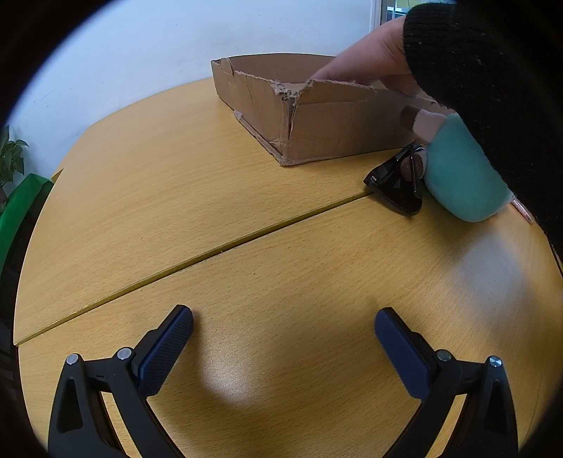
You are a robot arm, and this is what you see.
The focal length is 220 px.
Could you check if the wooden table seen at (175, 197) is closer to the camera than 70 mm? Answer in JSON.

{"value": false}

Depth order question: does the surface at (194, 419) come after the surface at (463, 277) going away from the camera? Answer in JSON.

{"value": false}

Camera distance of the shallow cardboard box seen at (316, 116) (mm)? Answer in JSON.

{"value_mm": 151}

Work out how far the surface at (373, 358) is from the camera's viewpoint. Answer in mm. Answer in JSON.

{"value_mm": 106}

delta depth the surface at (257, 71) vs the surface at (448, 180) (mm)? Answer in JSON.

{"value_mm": 221}

